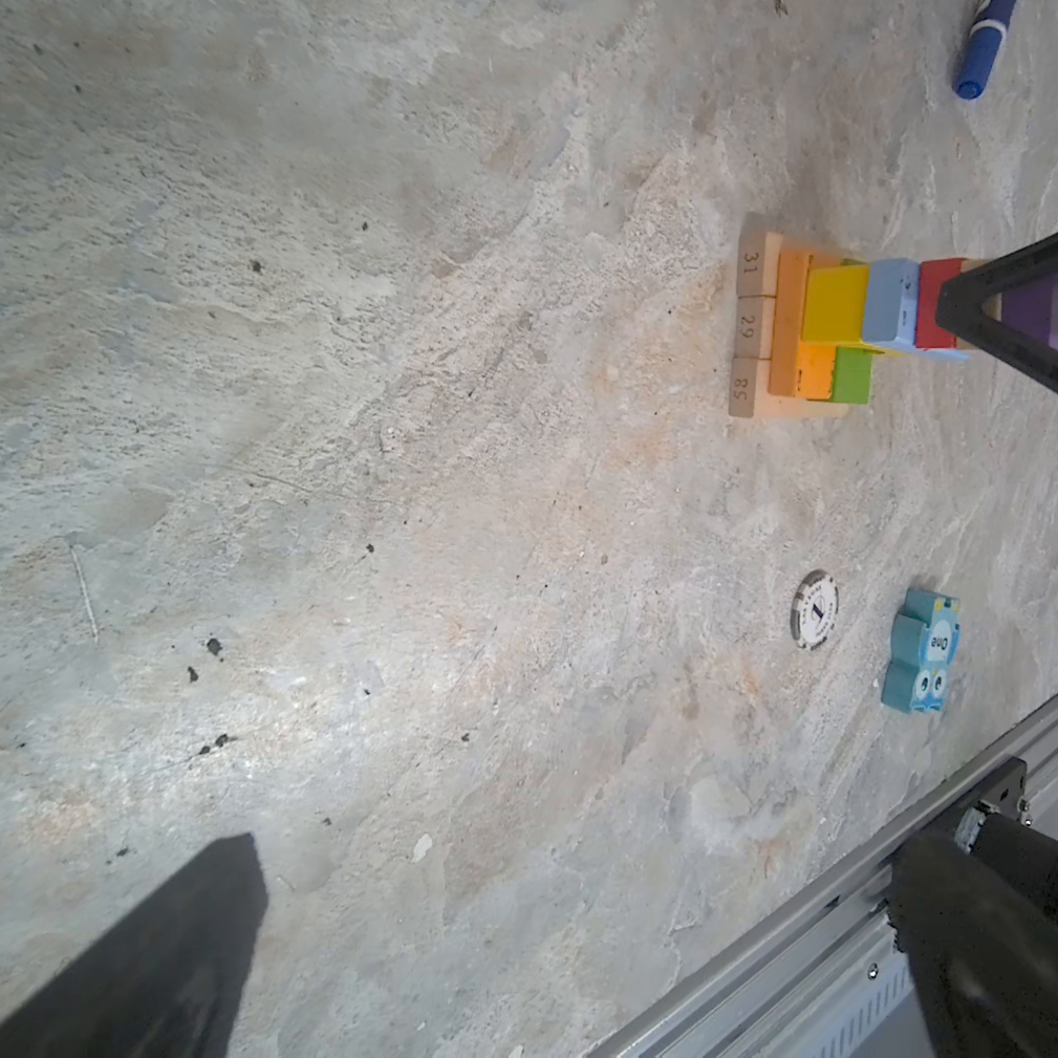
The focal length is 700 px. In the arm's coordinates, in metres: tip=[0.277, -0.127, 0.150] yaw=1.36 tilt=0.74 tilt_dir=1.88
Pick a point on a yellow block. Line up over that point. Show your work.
Yellow block: at (836, 290)
Spot straight below the gripper: (264, 610)
Offset right in the image ≈ 0.209 m
Offset up in the image ≈ 0.094 m
Image right, in the arm's axes = (cos(yaw), sin(yaw)) = (cos(1.36), sin(1.36)) = (0.209, 0.978)
Image up, in the arm's axes = (-sin(yaw), cos(yaw)) = (-0.978, 0.209)
Move = offset right * image right + offset up * image up = 0.209 * (0.209, 0.978) + 0.094 * (-0.978, 0.209) = (-0.048, 0.224) m
Target = tip + move = (0.277, -0.127) + (-0.048, 0.224) = (0.229, 0.097) m
Distance to move = sqrt((-0.048)^2 + 0.224^2) = 0.229 m
Lined up before moving (within 0.02 m)? 0.229 >= 0.02, so no
